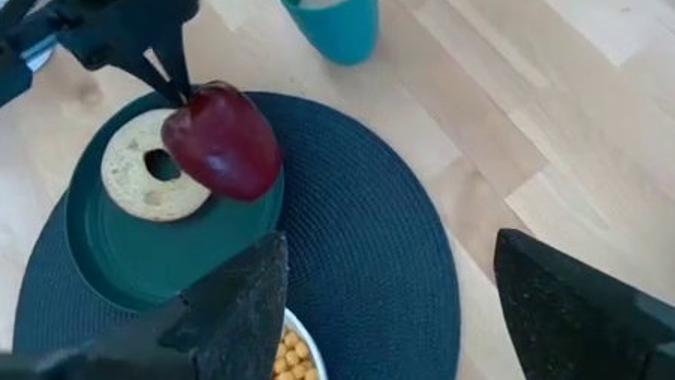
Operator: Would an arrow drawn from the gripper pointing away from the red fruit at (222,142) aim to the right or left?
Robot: right
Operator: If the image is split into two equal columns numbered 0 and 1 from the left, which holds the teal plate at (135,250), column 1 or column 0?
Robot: column 0
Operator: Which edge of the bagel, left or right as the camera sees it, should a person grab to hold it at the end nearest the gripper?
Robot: right
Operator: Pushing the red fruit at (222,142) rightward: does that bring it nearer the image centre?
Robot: yes
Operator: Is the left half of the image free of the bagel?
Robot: no
